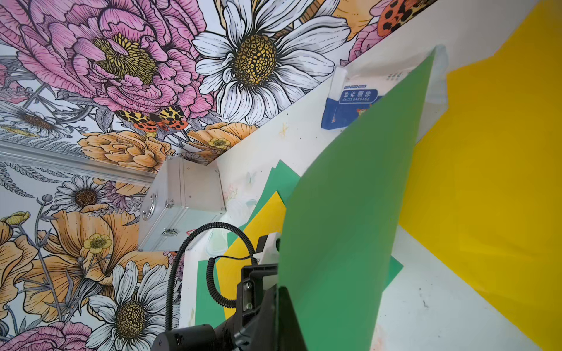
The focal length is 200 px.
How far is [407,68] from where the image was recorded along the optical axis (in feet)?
0.974

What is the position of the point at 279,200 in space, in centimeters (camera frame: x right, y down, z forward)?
(0.9, 3.6, 43.4)

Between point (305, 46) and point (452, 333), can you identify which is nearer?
point (452, 333)

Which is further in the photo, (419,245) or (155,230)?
(155,230)

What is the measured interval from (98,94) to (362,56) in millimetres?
529

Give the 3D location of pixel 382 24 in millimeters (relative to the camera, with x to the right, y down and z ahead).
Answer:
(177, -246, 327)

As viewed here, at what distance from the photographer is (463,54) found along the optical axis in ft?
0.824

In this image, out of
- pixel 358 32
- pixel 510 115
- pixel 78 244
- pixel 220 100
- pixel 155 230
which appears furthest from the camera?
pixel 78 244

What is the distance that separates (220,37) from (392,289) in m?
0.436

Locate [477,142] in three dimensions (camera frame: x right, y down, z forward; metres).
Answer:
(0.233, -0.044, 0.227)

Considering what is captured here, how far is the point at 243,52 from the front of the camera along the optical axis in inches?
13.73

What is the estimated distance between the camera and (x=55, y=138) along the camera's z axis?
52.8cm

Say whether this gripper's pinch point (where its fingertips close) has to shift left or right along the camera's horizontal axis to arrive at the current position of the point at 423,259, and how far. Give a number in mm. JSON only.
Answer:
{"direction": "right", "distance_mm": 182}

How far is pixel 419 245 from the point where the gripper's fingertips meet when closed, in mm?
237

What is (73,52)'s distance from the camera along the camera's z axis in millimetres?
328

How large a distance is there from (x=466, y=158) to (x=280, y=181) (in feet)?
0.992

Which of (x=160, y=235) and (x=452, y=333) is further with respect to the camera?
(x=160, y=235)

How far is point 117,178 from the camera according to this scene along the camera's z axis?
2.290ft

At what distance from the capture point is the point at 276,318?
73 mm

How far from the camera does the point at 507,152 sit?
20.9 centimetres

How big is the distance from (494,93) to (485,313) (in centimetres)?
22.4

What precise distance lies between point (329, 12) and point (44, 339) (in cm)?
93.5

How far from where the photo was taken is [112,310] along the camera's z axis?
1.979ft

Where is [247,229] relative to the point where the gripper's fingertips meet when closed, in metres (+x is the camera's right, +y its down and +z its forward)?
(-0.072, 0.058, 0.399)

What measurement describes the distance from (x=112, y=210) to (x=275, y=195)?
0.605 m

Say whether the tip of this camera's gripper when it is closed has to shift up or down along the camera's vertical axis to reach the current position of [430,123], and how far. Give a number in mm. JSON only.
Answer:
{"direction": "up", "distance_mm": 126}

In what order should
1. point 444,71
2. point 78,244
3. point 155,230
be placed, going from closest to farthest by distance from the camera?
point 444,71 → point 155,230 → point 78,244
